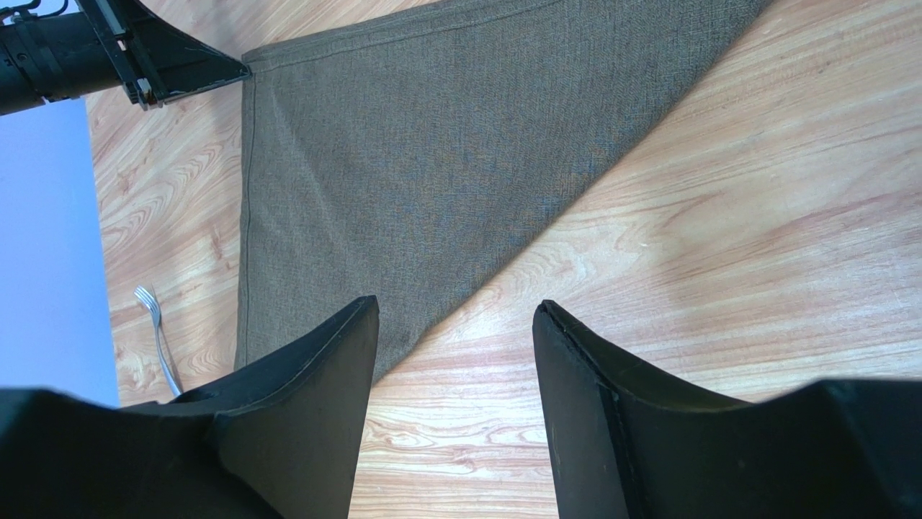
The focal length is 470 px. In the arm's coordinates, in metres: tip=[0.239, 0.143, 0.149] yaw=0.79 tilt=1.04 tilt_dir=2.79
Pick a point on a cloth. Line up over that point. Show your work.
Cloth: at (440, 116)
Where the gripper would land: (599, 292)
Gap right in the image ≈ -0.108 m
Gap up in the image ≈ 0.120 m
Image right, in the arm's axes = (cos(yaw), sin(yaw)) = (cos(0.79), sin(0.79)) = (0.704, 0.710)
Image up, in the arm's axes = (-sin(yaw), cos(yaw)) = (-0.710, 0.704)
Move = gap right × image right + gap up × image up = -0.108 × (0.704, 0.710) + 0.120 × (-0.710, 0.704) = (-0.161, 0.008) m
New position = tip + move = (0.239, 0.143) + (-0.161, 0.008) = (0.078, 0.151) m
Distance to move = √((-0.161)² + 0.008²) = 0.161 m
Lined up before the move (within 0.02 m)? 0.161 ≥ 0.02, so no
